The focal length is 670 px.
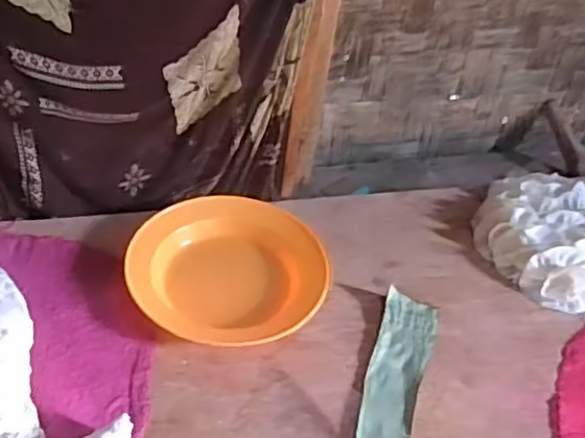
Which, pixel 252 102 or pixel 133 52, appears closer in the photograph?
pixel 133 52

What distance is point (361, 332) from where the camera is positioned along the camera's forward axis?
0.741m

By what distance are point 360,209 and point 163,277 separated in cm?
29.5

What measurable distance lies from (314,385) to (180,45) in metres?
0.389

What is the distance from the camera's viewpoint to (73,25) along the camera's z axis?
2.225ft

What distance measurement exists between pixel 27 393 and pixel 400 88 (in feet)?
2.286

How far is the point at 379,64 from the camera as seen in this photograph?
100.3 cm

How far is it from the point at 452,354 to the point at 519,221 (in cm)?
19.9

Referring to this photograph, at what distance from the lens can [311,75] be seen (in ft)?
2.879

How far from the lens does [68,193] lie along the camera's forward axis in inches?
32.45

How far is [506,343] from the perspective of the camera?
76.0 cm

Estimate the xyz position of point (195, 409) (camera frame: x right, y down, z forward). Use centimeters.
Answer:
(-9.5, 18.5, 63.9)

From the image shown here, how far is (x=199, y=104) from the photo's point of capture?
0.795m

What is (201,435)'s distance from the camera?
61.9 centimetres

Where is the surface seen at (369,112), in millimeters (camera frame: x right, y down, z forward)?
(109, -161, 1052)

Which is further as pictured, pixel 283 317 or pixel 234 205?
pixel 234 205

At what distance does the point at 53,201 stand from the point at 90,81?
0.179 meters

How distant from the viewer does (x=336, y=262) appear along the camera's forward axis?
2.663 feet

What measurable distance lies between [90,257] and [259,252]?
0.195 m

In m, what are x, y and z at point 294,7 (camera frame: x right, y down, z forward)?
(-0.003, -0.227, 0.737)
